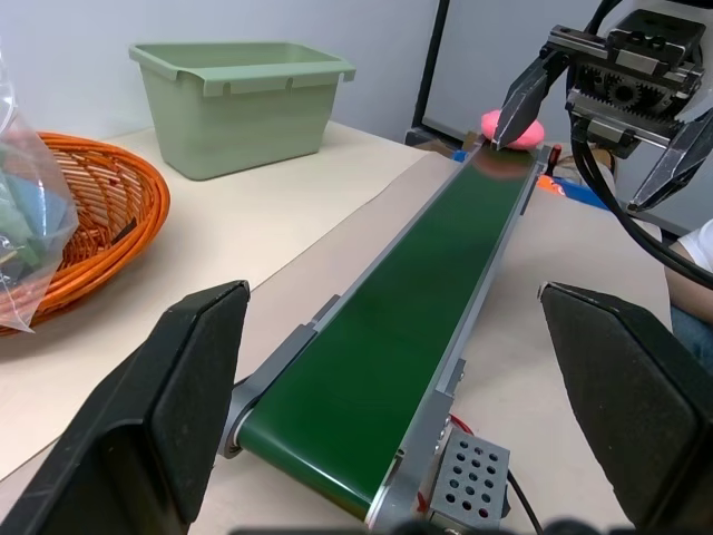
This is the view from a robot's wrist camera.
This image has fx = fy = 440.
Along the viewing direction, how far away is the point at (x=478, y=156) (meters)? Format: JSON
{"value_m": 0.63}
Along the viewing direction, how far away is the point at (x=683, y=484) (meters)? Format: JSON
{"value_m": 0.06}
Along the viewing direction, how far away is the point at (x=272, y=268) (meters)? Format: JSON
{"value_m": 0.42}
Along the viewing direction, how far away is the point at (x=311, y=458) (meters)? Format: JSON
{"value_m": 0.21}
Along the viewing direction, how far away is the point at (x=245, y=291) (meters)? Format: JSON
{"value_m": 0.10}
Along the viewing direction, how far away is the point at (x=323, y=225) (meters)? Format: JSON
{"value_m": 0.51}
